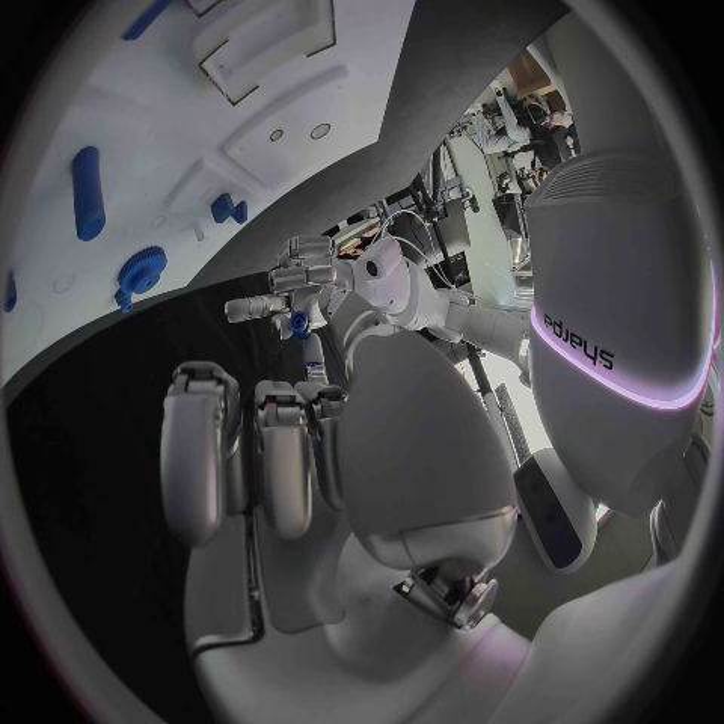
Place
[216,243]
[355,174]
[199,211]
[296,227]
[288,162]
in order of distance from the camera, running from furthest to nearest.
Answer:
1. [296,227]
2. [355,174]
3. [216,243]
4. [288,162]
5. [199,211]

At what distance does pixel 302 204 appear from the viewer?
1.145 ft

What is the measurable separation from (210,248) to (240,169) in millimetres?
147

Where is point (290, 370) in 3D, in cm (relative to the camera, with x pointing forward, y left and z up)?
(154.3, 53.2, -5.7)

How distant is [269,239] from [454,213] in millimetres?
1783

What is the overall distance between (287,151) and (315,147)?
4.1 centimetres

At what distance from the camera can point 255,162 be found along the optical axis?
14.5 centimetres

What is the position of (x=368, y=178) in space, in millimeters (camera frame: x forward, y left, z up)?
(395, -25, 337)

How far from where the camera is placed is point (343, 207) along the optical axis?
51.7 cm

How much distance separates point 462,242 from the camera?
1.65 metres

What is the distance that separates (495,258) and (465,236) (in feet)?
9.22

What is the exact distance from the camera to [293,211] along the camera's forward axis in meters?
0.36

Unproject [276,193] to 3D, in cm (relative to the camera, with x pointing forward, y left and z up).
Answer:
(23.9, 11.6, 19.2)

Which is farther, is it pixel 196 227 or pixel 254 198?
pixel 254 198

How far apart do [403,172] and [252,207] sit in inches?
16.72

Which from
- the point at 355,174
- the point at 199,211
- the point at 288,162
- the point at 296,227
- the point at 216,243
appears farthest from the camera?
the point at 296,227

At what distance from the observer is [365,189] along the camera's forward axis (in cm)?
45.5

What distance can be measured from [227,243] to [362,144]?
25.3 centimetres

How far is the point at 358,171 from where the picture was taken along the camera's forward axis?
33.0 cm

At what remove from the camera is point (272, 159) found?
0.518 feet

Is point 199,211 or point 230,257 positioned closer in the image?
point 199,211

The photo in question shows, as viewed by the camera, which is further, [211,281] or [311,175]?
[211,281]

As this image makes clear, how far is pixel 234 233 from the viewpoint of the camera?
0.843 ft
